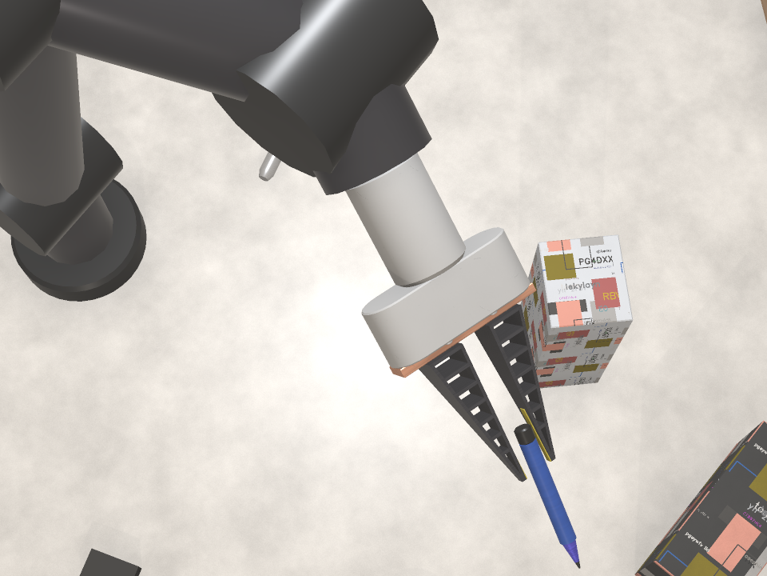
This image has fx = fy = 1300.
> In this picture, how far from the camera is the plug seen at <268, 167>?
125.6cm
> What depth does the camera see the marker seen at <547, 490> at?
81.9cm
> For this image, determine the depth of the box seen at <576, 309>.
102.2cm
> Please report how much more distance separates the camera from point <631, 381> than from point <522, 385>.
38.1cm
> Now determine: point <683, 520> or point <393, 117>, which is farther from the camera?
point <683, 520>
